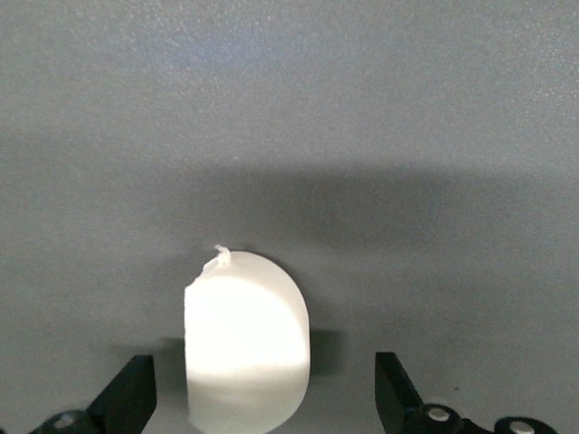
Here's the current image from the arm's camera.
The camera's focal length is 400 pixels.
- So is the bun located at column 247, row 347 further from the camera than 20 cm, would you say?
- Nope
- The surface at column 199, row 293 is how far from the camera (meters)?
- Roughly 0.125 m
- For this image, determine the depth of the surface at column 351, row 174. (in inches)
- Roughly 5.8 in
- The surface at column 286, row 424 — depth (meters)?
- Roughly 0.175 m
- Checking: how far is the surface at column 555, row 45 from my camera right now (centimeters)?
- Roughly 13.7 cm
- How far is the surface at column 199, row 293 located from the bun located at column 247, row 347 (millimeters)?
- Roughly 24 mm
